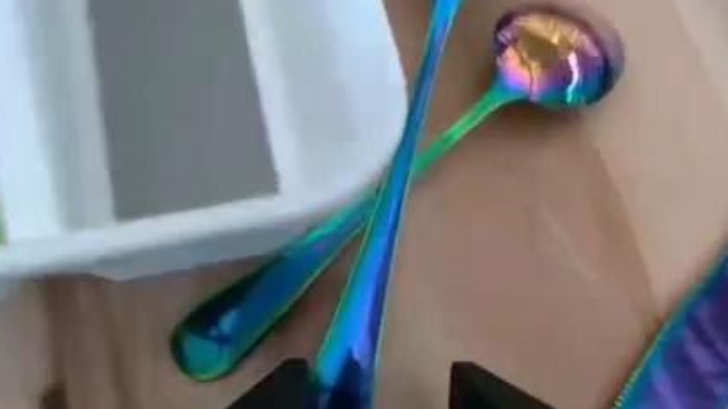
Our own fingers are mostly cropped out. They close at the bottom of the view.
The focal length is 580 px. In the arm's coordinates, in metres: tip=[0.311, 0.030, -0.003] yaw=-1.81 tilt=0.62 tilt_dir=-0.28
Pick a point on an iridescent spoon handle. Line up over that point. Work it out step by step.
Iridescent spoon handle: at (367, 308)
Where the gripper would land: (380, 388)
Offset right in the picture ≈ -0.002 m
Offset up in the picture ≈ 0.016 m
Picture right, in the arm's axes = (cos(yaw), sin(yaw)) = (cos(-1.81), sin(-1.81)) = (-0.237, -0.972)
Picture up, in the arm's axes = (-sin(yaw), cos(yaw)) = (0.972, -0.237)
Move = offset right * picture right + offset up * picture up = -0.002 * (-0.237, -0.972) + 0.016 * (0.972, -0.237) = (0.016, -0.002) m
Goal = tip + move = (0.311, 0.030) + (0.016, -0.002) = (0.327, 0.028) m
Distance to move = sqrt(0.016^2 + (-0.002)^2) = 0.016 m
Lined up before the move (within 0.02 m)? 0.016 < 0.02, so yes
